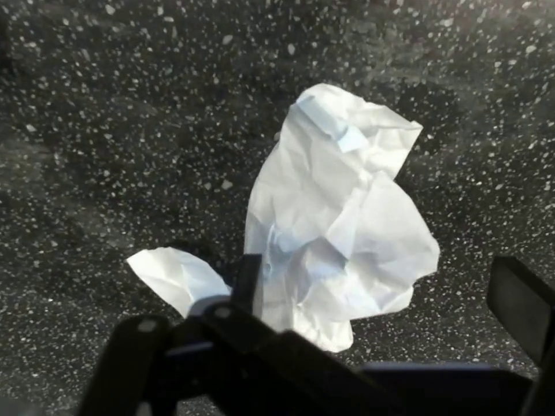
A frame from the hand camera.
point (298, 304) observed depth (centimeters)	18
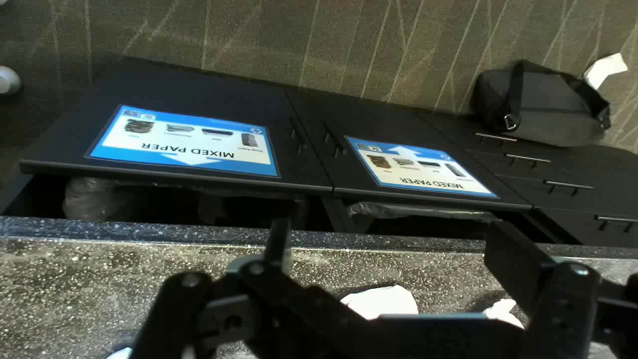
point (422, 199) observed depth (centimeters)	67
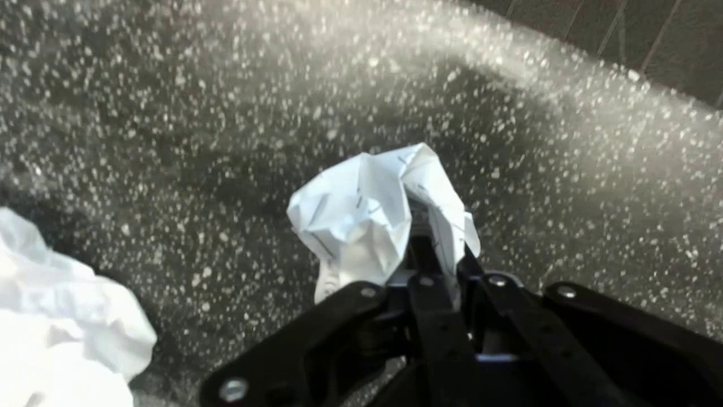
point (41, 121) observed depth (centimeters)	17
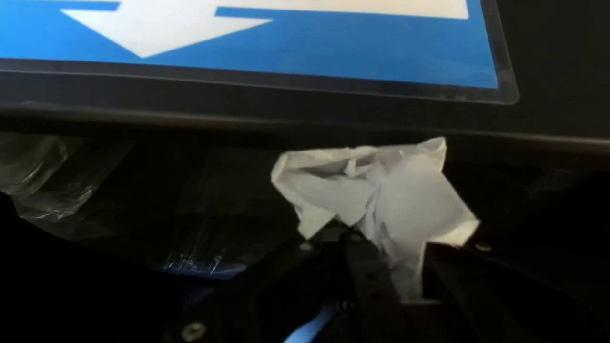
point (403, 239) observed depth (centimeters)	12
